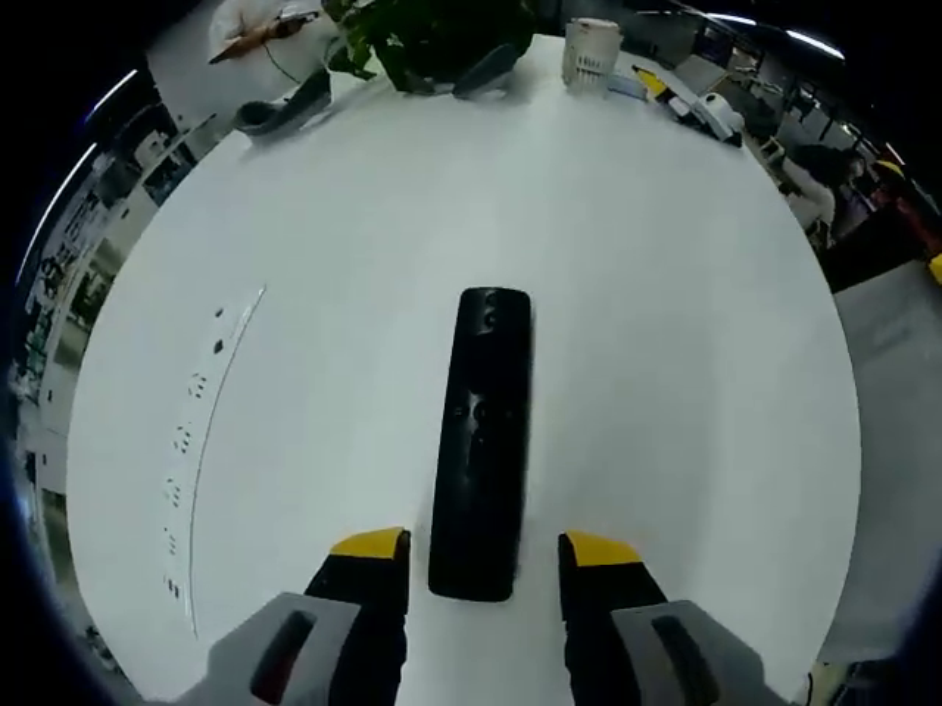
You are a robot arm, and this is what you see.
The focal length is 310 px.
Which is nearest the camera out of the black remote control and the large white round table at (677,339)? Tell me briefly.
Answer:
The black remote control is closest.
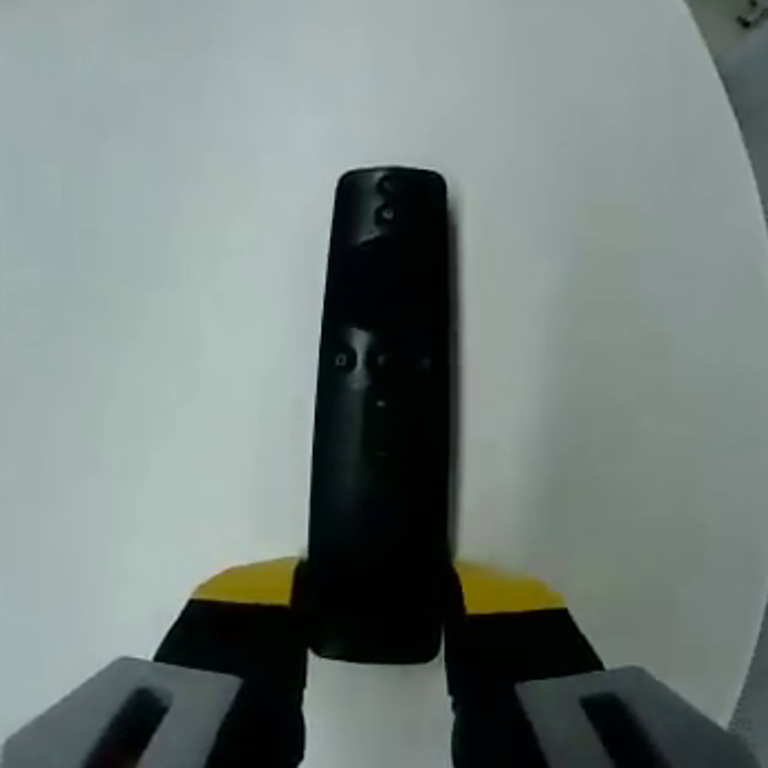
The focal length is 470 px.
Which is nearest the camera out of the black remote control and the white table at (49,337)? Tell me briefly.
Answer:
The black remote control is closest.
